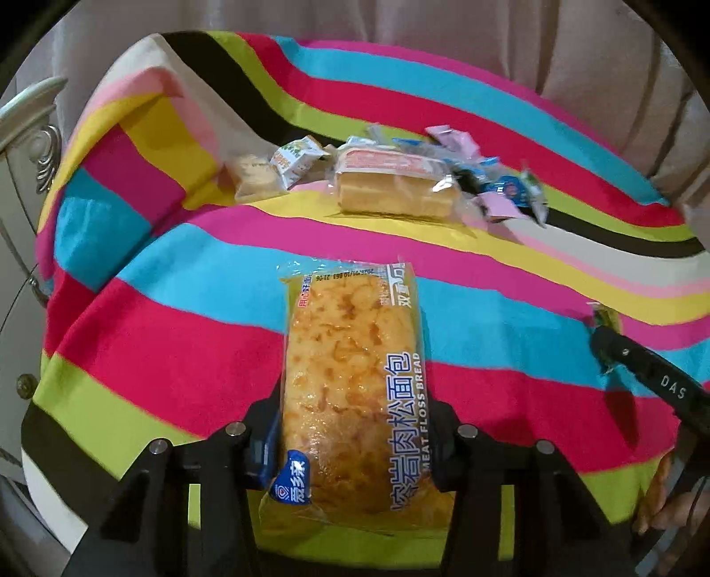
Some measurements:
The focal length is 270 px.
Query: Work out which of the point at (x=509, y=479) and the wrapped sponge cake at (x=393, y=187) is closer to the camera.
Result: the point at (x=509, y=479)
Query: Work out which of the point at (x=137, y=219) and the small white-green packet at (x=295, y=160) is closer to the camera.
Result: the point at (x=137, y=219)
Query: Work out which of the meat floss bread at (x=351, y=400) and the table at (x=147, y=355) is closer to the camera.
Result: the meat floss bread
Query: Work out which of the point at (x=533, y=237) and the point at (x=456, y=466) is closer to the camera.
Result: the point at (x=456, y=466)
